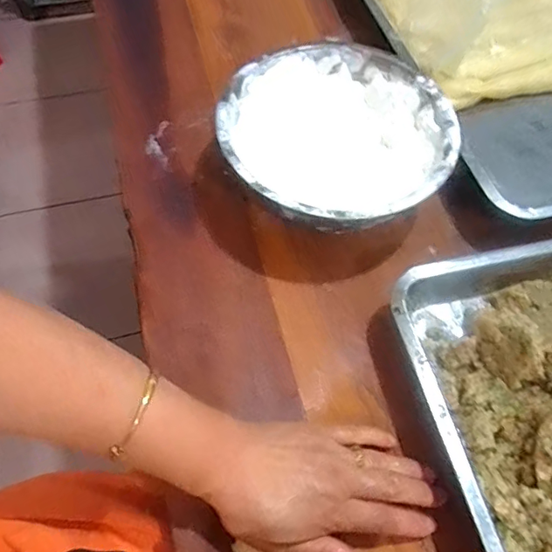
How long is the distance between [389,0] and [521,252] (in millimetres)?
418

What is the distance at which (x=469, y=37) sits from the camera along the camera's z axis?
597mm

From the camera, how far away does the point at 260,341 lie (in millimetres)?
455

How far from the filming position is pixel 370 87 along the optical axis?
54.4 centimetres

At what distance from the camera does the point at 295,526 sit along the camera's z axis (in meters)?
0.342

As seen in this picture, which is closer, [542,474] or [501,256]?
[542,474]

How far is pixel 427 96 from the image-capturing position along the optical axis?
50.9 cm

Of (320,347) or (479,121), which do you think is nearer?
(320,347)

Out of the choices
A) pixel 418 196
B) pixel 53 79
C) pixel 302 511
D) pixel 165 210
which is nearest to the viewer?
pixel 302 511

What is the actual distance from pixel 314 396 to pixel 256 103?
29.6cm

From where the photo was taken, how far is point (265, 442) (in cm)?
35.9

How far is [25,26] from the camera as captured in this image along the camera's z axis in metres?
1.737

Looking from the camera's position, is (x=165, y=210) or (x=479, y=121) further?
(x=479, y=121)

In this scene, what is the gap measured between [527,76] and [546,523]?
1.636 feet

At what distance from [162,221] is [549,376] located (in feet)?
1.221

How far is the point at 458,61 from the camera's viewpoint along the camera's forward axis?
59.5 centimetres

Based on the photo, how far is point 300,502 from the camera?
0.345 m

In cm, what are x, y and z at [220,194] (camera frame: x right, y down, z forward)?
(-6.1, -9.0, 56.2)

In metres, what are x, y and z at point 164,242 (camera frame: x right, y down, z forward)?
(-0.109, -0.033, 0.497)

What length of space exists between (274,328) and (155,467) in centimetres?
16.9

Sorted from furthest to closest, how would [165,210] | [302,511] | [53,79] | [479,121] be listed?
[53,79]
[479,121]
[165,210]
[302,511]

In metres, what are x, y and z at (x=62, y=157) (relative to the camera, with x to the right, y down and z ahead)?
(-0.569, -0.316, 1.355)

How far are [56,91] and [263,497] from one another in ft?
5.050
